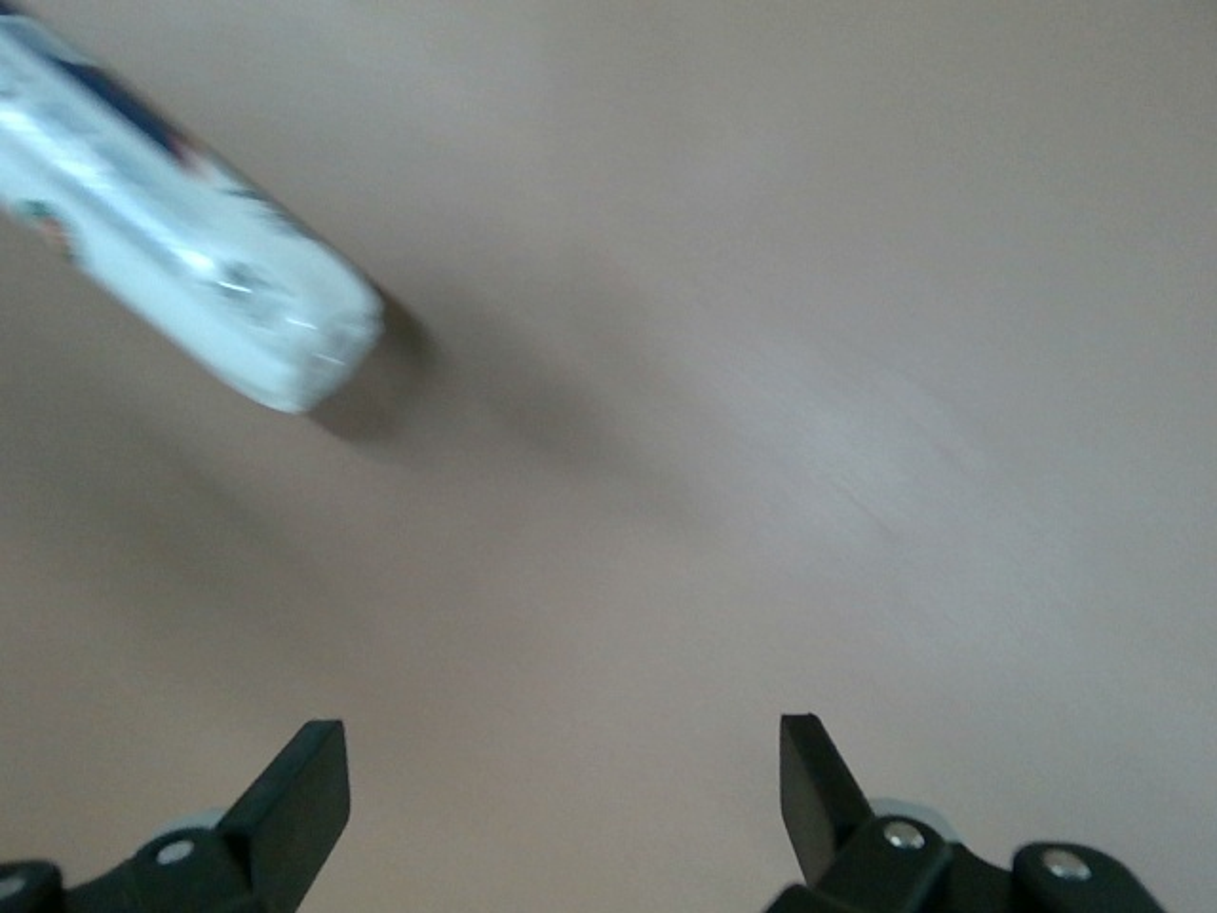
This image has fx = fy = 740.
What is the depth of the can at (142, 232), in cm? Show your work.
Real size ≈ 7.4 cm
Edge pixels: (101, 285), (205, 153)
Size in the image = √((205 - 101)² + (285 - 153)²) = 168 px
Distance = focal length × real size / size in the image = 740 × 7.4 / 168 = 32.6 cm
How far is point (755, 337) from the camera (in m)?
0.357
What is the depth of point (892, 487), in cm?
36.2
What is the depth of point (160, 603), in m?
0.400
